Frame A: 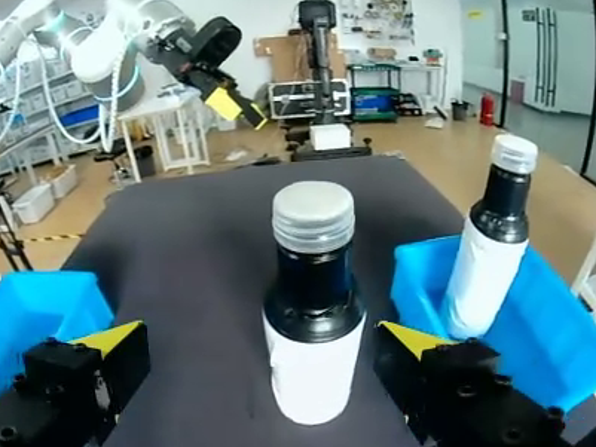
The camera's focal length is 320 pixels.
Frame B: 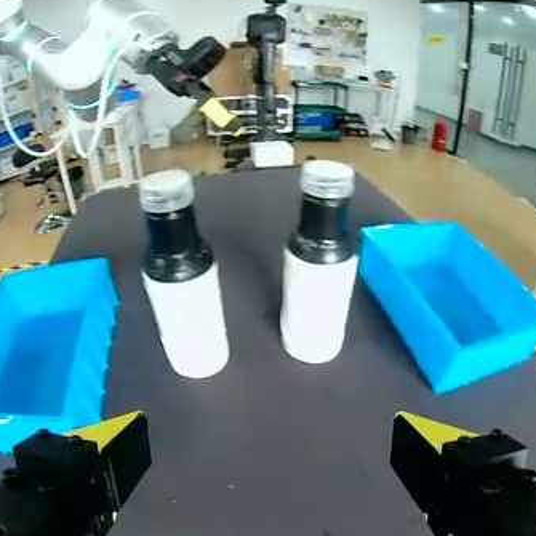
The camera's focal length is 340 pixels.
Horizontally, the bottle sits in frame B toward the left.
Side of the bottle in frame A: right.
